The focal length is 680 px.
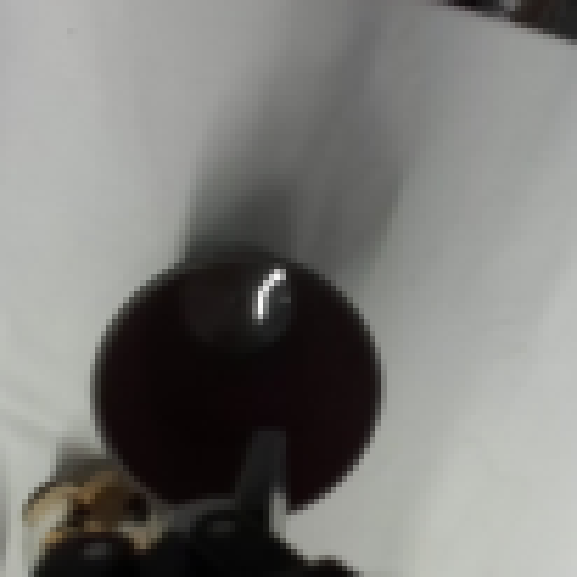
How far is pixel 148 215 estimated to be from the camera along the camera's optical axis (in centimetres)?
33.4

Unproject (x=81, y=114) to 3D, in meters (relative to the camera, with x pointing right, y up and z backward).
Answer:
(-0.092, 0.077, -0.325)

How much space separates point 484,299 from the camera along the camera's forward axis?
0.35 metres

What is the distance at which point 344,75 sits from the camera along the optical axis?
327mm

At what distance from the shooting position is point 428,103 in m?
0.33

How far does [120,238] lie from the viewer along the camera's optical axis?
0.34m

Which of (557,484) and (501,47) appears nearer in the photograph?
(501,47)

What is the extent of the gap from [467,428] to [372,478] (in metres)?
0.06

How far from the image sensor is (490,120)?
0.34 m

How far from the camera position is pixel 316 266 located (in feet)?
1.13

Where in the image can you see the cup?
[238, 372]

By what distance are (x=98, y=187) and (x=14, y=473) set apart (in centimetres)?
15.4

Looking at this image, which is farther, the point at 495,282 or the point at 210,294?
the point at 495,282

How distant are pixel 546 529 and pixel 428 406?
0.11 metres

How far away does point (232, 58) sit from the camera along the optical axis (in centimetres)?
32.3

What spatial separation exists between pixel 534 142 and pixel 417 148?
0.06 metres

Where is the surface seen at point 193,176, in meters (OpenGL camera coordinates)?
(-0.044, 0.052, -0.332)

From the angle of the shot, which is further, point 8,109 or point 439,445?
point 439,445
